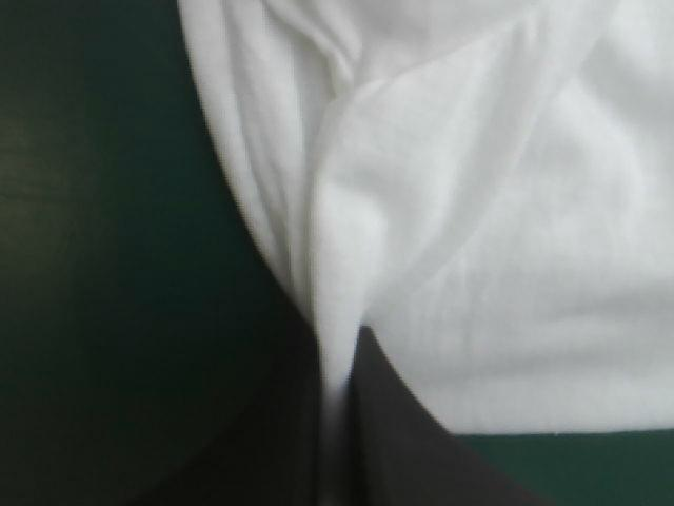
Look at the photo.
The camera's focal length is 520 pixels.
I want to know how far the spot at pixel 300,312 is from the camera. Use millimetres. 114 millimetres
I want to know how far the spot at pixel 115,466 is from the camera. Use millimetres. 121 millimetres
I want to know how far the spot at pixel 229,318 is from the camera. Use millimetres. 113 millimetres
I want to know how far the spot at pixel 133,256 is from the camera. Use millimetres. 105 millimetres
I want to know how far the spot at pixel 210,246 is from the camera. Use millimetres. 108 millimetres
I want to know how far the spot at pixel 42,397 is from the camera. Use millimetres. 114 millimetres
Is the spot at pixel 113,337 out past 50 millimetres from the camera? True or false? true
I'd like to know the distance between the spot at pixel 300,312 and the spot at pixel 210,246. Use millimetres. 25 millimetres
